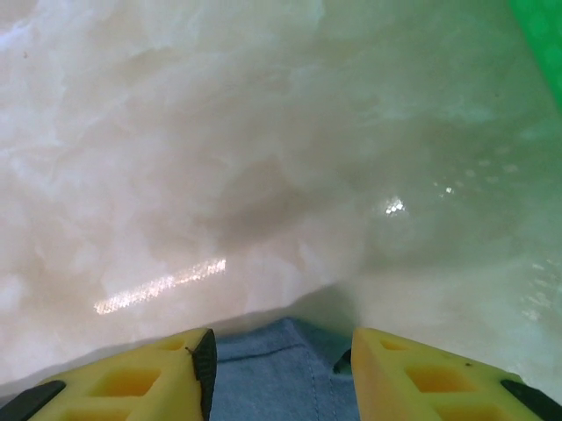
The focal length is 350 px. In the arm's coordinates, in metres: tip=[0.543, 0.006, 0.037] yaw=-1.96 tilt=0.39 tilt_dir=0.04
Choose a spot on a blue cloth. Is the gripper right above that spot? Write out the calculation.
Blue cloth: at (276, 376)
Spot straight below the gripper: (295, 311)
Error right in the picture ≈ -0.006 m
Error up in the picture ≈ -0.024 m
Picture right, in the arm's axes = (cos(yaw), sin(yaw)) = (cos(-1.96), sin(-1.96)) = (-0.379, -0.925)
Picture up, in the arm's axes = (-sin(yaw), cos(yaw)) = (0.925, -0.379)
Move = error right × picture right + error up × picture up = -0.006 × (-0.379, -0.925) + (-0.024) × (0.925, -0.379) = (-0.020, 0.015) m
New position = tip + move = (0.543, 0.006) + (-0.020, 0.015) = (0.523, 0.021) m
Distance to move = √((-0.020)² + 0.015²) = 0.025 m
Lined up (within 0.02 m)? 0.025 ≥ 0.02, so no
